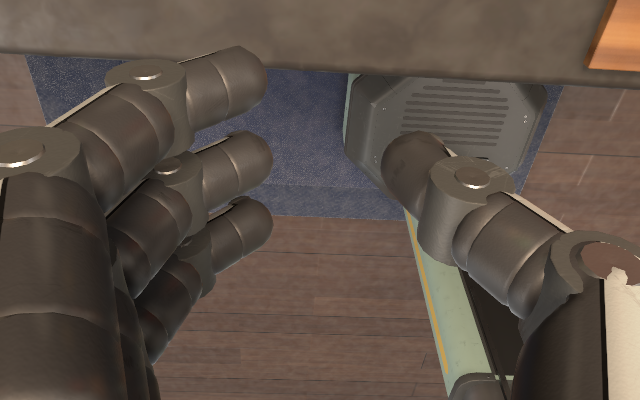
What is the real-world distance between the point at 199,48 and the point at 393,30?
18.7 centimetres

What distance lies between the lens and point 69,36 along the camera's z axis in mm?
461

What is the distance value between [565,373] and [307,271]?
1.946 metres

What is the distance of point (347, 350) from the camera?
2.344 meters

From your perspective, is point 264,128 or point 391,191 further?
point 264,128

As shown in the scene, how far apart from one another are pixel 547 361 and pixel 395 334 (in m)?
2.298

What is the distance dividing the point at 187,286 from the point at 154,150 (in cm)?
4.2

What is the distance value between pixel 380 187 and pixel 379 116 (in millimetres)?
275

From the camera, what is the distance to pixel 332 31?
0.462 metres

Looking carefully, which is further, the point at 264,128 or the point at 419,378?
the point at 419,378

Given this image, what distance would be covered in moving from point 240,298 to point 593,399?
2101 mm

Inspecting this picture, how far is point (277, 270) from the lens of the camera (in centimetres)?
199.1

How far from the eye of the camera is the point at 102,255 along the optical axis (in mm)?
65

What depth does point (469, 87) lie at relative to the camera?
1223mm

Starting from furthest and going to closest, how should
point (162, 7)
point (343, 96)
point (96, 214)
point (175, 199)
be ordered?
point (343, 96)
point (162, 7)
point (175, 199)
point (96, 214)

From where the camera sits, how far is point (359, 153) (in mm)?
1368

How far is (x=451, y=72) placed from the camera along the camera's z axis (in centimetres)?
49.1

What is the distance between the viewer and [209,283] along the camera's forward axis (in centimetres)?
13.4

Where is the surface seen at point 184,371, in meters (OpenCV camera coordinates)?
(-0.676, 0.855, 2.433)

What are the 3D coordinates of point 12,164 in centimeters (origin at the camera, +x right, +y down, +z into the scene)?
(-4.5, -0.5, 7.1)

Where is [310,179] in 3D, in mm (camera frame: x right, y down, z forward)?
(-33, -71, 1680)

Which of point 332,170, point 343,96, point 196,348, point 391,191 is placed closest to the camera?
point 391,191

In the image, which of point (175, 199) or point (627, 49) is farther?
point (627, 49)
